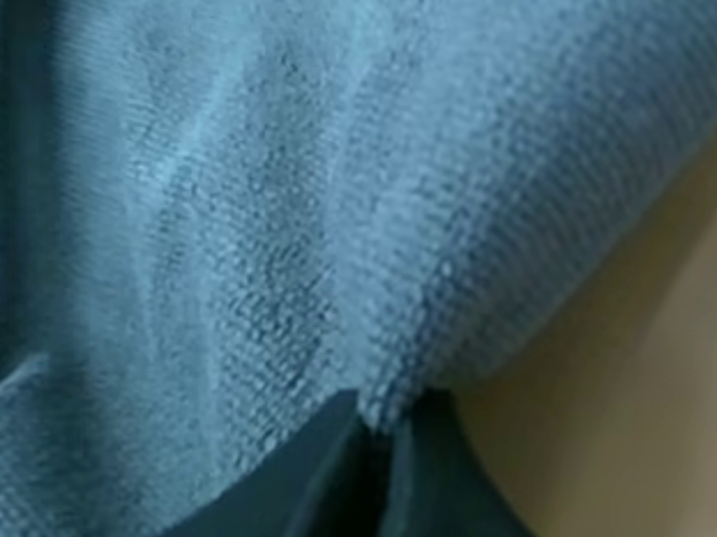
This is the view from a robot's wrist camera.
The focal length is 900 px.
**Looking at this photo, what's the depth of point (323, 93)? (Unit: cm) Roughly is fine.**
~18 cm

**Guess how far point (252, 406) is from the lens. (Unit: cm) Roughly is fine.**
~16 cm

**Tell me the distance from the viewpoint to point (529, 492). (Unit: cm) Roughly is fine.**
~16 cm

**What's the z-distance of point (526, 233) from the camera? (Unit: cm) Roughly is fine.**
~12 cm

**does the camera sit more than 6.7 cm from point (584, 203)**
Yes

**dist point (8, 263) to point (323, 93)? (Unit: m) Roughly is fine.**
~0.09 m

